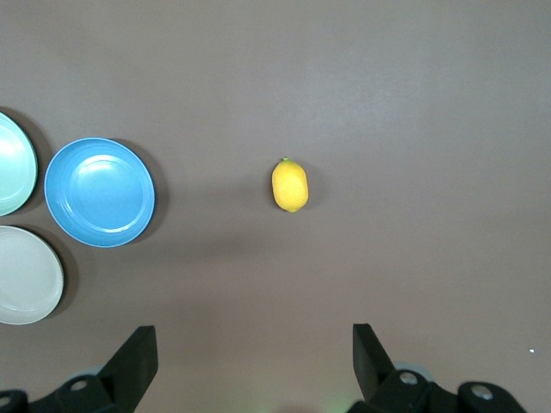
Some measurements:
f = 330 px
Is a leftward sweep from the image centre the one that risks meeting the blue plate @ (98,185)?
Yes.
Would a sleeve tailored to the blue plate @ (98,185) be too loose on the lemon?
Yes.
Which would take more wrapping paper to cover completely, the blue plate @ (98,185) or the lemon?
The blue plate.
